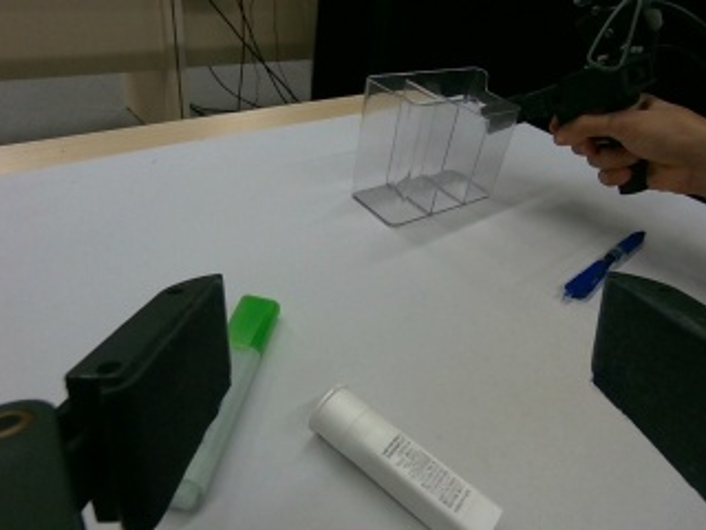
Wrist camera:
- the white tube at [404, 458] z distance from camera: 20.1 centimetres
- the surface at [400, 403] depth value: 25.0 centimetres
- the white tube at [404, 458] distance from the surface at [400, 403]: 5.0 centimetres
